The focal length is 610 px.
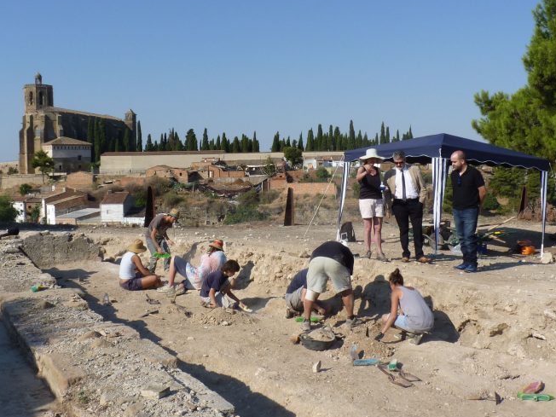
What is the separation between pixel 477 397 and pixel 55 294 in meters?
5.36

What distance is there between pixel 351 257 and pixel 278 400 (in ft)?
7.77

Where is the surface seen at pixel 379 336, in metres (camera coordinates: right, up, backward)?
(1.17, -1.49, -7.09)

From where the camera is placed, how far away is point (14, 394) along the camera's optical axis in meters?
5.01

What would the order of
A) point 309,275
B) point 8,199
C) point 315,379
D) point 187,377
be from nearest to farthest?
point 187,377 → point 315,379 → point 309,275 → point 8,199

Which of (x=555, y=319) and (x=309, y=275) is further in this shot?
(x=309, y=275)

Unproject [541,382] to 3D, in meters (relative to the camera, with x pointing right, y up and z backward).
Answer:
(2.50, -1.65, -5.80)

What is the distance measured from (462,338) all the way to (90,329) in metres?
4.18

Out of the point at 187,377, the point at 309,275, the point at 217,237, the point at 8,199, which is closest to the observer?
the point at 187,377

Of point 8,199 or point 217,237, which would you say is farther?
point 8,199

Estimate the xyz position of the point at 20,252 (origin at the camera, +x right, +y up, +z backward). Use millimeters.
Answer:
(-5338, -921, -12481)

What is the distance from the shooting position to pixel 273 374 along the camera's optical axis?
6.18 metres

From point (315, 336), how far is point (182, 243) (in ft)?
21.1

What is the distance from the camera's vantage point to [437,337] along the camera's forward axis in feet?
23.5

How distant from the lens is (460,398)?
563 centimetres

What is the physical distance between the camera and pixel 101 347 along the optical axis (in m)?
5.50

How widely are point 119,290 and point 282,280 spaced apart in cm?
288

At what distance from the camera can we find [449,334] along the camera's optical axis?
724cm

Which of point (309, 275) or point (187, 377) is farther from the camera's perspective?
point (309, 275)

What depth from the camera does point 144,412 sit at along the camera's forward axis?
4.05m

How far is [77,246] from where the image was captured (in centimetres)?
1394

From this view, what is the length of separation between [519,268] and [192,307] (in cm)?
480

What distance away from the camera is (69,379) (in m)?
4.72
